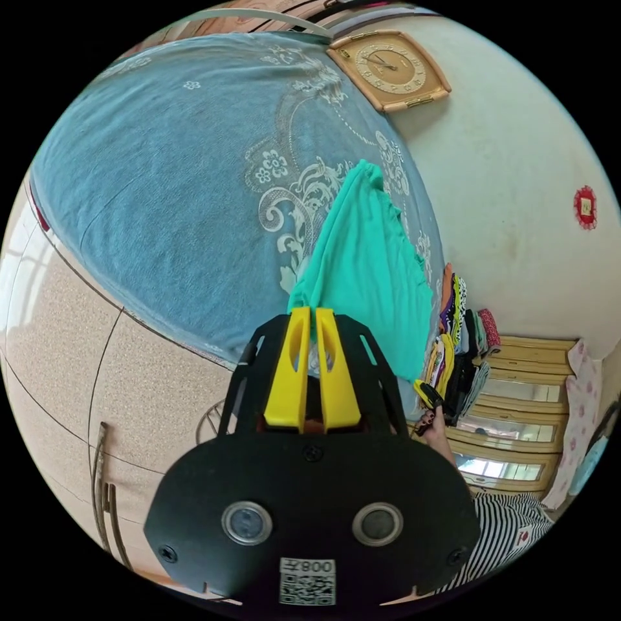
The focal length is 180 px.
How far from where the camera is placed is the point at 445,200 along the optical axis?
120.2 centimetres

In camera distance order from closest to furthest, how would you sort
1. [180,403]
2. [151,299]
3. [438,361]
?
[151,299], [180,403], [438,361]

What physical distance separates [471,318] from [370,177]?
2.59 metres

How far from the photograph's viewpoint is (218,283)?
252 millimetres

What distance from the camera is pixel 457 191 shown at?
1060 millimetres

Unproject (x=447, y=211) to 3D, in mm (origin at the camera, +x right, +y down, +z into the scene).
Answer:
(1288, -1006, 1287)

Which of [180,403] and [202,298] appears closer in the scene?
[202,298]

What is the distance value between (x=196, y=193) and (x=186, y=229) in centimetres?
6.2

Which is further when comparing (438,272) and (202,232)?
(438,272)

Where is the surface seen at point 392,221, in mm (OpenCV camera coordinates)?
(319, -383, 635)

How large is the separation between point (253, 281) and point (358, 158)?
62.6 cm

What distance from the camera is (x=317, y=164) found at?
37.4cm

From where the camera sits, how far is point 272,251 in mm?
311

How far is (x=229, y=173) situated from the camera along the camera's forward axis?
235mm

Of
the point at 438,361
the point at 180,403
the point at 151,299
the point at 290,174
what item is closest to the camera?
the point at 151,299

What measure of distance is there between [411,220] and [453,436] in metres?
3.28

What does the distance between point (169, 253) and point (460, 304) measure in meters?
2.15

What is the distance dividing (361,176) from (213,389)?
4.648 feet

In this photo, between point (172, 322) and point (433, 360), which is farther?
point (433, 360)

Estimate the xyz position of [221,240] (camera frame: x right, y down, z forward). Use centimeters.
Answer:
(-14.2, -11.7, 24.5)

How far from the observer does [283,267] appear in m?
0.33

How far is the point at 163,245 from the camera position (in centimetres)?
18.9

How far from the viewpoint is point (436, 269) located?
4.602 feet
